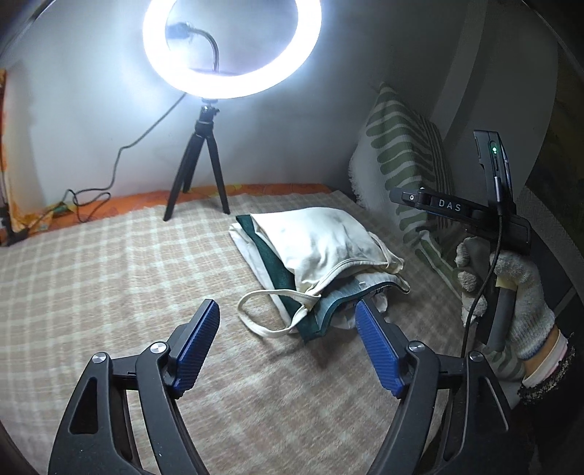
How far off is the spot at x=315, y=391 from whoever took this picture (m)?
0.216 m

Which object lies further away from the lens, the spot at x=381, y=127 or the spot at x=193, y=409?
the spot at x=381, y=127

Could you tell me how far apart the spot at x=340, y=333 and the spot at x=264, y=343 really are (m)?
0.109 m

